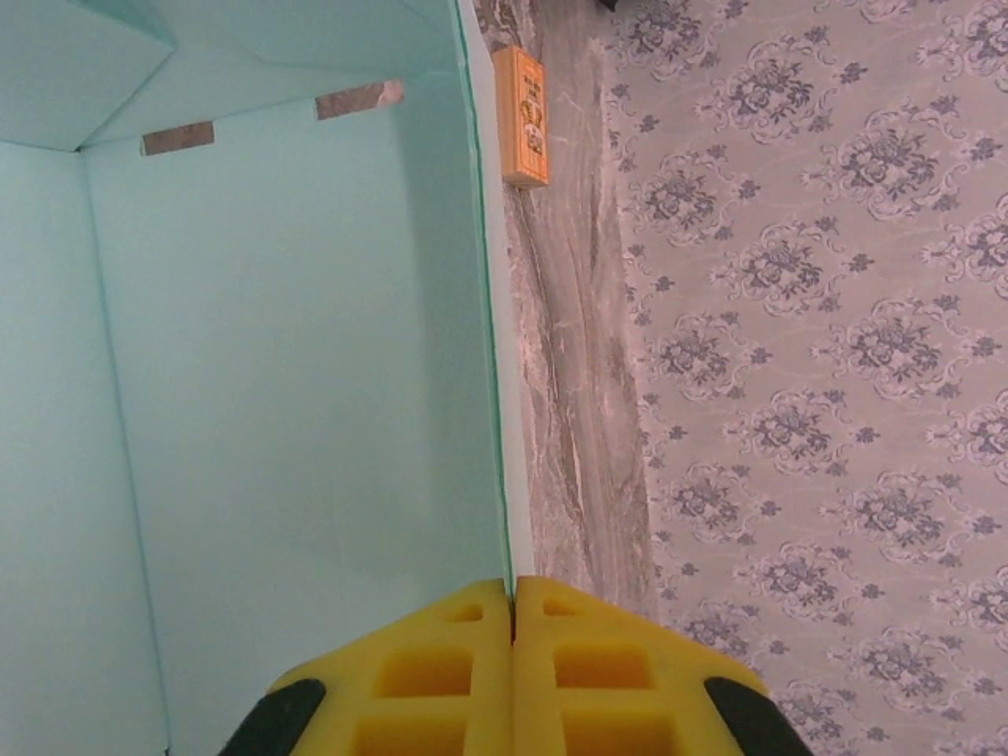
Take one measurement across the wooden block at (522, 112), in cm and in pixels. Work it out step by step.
Real size ≈ 6.3 cm
Endpoints: (517, 47), (528, 185)
Apparent size = √((528 - 517)² + (185 - 47)²) = 138 px
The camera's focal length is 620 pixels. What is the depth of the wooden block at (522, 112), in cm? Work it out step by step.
Depth = focal length × real size / apparent size = 620 × 6.3 / 138 = 28.3 cm
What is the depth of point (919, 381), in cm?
39.3
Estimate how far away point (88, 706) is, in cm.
13.7
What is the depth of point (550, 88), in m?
0.35
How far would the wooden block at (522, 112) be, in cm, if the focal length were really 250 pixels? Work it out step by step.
Depth = focal length × real size / apparent size = 250 × 6.3 / 138 = 11.4 cm
